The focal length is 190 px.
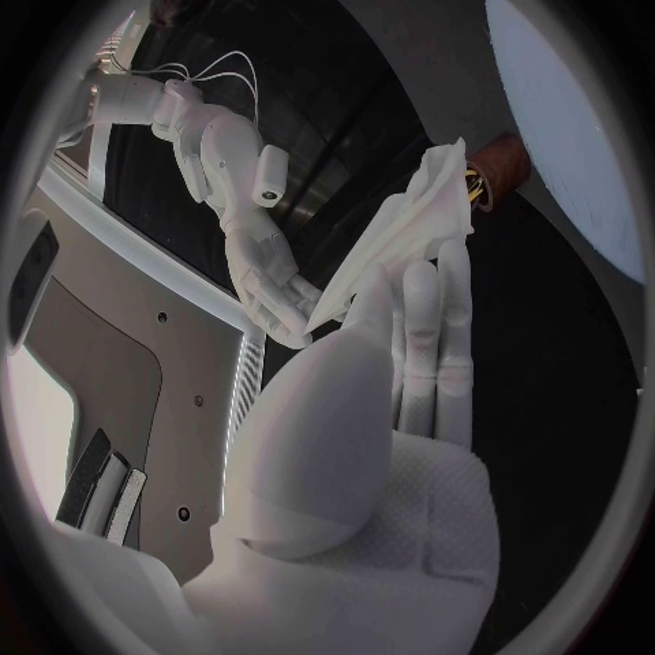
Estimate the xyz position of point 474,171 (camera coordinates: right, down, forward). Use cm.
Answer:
(22.2, -19.4, 19.2)

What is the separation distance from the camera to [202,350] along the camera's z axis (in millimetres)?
1209

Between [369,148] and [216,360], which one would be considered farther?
[216,360]

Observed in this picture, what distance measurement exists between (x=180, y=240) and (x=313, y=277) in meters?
1.106

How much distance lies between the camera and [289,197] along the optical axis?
1.038m

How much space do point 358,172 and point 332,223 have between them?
29.8 centimetres

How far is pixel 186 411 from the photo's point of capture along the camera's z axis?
3.198ft

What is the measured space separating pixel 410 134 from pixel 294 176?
2.272 feet

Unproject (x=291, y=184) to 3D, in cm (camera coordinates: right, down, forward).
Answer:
(-22.9, -69.9, 98.1)

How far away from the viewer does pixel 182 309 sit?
1.161 m

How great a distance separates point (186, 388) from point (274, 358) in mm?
683

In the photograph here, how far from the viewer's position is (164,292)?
42.19 inches

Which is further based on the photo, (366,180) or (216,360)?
(216,360)

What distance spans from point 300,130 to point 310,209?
1.351 feet

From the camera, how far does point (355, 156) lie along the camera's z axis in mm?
875

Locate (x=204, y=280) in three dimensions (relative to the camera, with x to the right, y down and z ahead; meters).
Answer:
(-1.078, -0.338, 1.365)

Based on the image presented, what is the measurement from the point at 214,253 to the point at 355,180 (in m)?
1.115

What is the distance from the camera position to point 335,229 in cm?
107.8

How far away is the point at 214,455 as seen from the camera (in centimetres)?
100.4

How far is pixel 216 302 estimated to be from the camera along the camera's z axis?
142.1 centimetres
